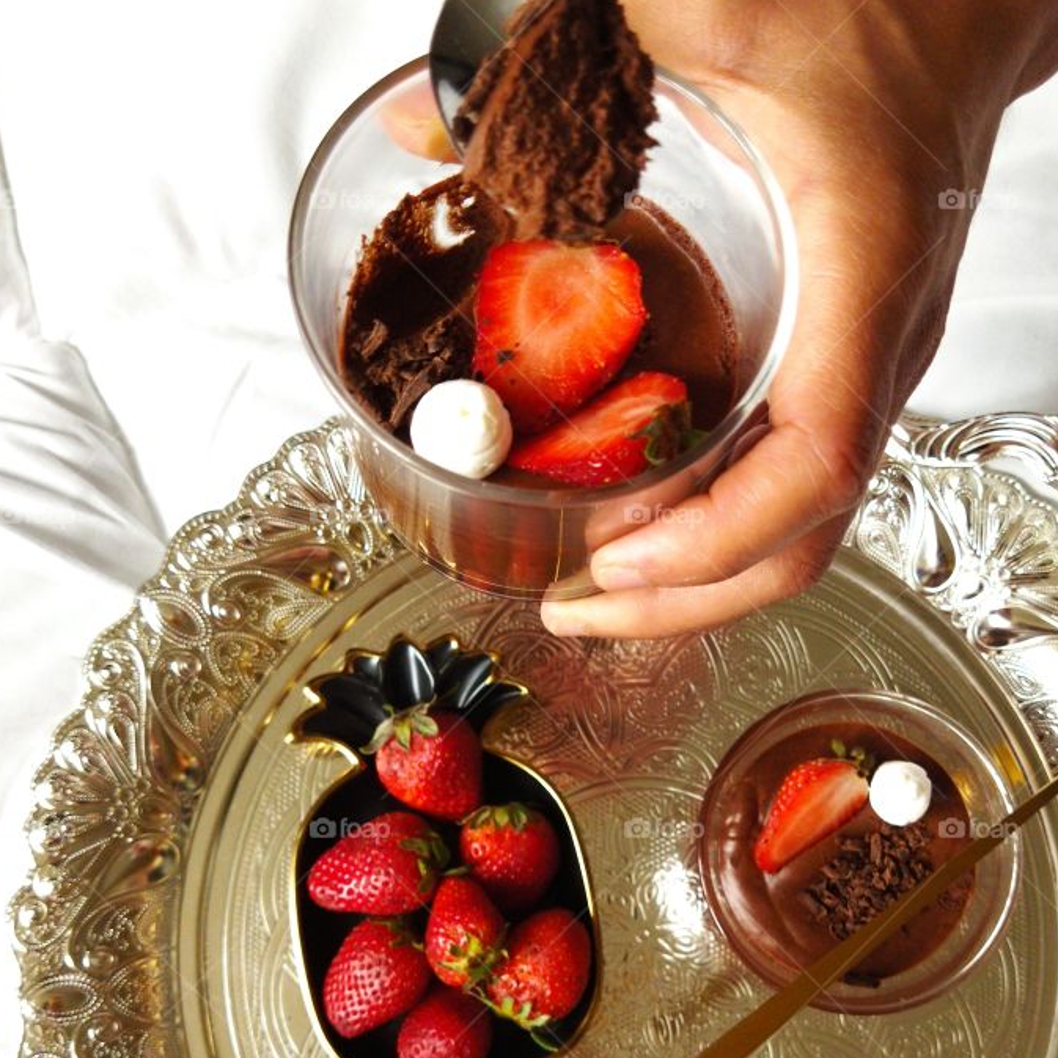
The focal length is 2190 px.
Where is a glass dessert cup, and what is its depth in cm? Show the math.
Location: (513, 508)
Endpoints: (352, 420), (786, 227)
Size in the image = √((786 - 352)² + (420 - 227)²) = 475 px
Real size ≈ 8.9 cm
Distance from the camera = focal length × real size / size in the image = 2190 × 8.9 / 475 = 41.0 cm
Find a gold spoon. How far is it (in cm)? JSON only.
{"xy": [849, 953], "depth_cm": 47.1}
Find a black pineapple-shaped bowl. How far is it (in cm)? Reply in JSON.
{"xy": [368, 799], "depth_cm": 47.9}
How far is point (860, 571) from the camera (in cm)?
53.0
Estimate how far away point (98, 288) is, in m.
0.578
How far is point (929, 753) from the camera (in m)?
0.494
